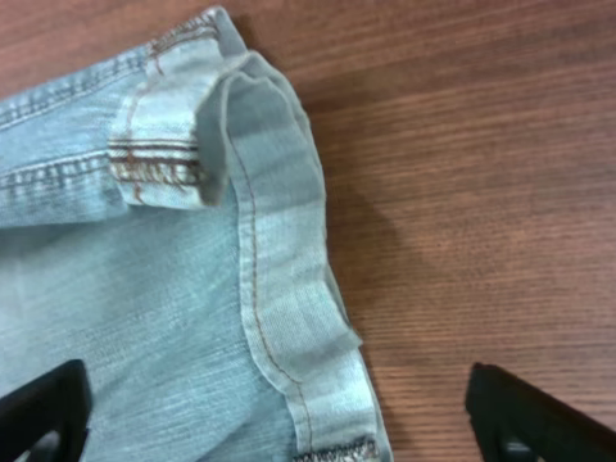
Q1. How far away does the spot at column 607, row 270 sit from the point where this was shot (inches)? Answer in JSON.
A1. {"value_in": 5.7}

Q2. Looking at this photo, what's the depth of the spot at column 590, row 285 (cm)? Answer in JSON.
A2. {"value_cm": 14.5}

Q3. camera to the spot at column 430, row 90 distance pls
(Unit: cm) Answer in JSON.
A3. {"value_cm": 15.4}

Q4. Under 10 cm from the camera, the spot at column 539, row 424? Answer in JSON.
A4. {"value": true}

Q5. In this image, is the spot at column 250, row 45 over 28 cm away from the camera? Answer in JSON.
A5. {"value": false}

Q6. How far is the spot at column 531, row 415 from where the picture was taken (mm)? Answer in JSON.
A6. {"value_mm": 74}

